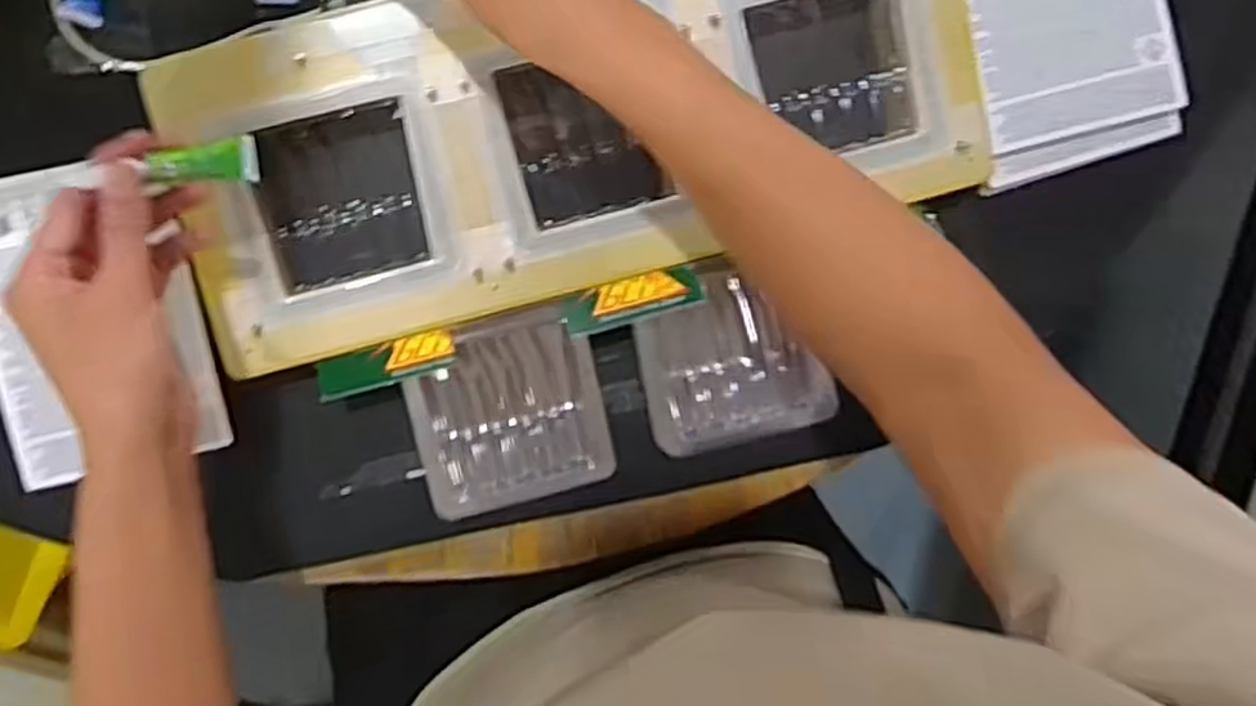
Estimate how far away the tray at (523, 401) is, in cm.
49.9
